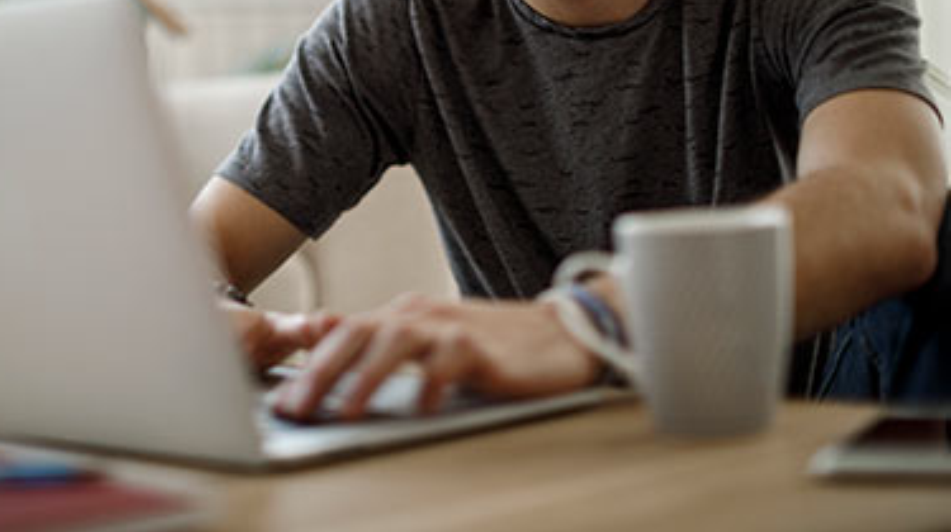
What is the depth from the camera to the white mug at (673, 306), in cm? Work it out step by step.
Edges: (558, 275), (793, 275)
True span parallel to the image plane: about 10.7 cm
Apparent span = 793 - 558 = 235 px
Focal length: about 1580 px
Distance = focal length * true span / apparent span = 1580 * 10.7 / 235 = 71.9 cm
